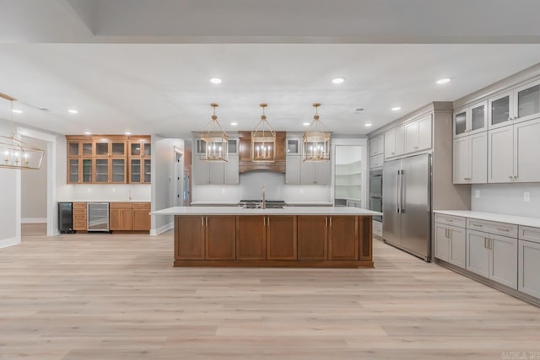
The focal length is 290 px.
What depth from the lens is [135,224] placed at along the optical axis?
24.4ft

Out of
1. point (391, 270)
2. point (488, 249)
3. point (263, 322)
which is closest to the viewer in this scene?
point (263, 322)

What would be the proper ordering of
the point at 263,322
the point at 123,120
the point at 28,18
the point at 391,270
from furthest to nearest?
1. the point at 123,120
2. the point at 391,270
3. the point at 263,322
4. the point at 28,18

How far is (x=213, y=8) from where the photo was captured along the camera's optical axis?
7.07 feet

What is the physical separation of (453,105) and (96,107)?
5915 mm

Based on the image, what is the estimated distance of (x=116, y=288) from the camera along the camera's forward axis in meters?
3.46

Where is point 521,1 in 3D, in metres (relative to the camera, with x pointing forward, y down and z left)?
(2.11, -1.32, -1.85)

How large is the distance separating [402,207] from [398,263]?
1234 mm

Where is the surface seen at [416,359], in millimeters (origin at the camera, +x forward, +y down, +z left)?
(2072, 1303, -1062)

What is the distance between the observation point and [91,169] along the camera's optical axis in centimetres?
769

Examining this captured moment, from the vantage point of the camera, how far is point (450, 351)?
2.17 metres

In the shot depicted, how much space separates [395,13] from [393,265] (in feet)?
12.1

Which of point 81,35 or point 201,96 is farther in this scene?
point 201,96

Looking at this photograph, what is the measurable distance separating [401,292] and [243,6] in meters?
3.40

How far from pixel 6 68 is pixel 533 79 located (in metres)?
5.98

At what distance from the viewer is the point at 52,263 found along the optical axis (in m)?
4.57

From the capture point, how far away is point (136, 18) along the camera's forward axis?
2164 mm

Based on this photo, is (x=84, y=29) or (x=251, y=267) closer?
(x=84, y=29)

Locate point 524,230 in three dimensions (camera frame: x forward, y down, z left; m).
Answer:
(3.08, 0.55, -2.74)

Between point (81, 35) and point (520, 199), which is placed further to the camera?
point (520, 199)

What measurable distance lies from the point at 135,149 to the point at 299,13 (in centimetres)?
678

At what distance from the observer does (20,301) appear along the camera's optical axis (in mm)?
3072

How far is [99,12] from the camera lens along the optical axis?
2150mm
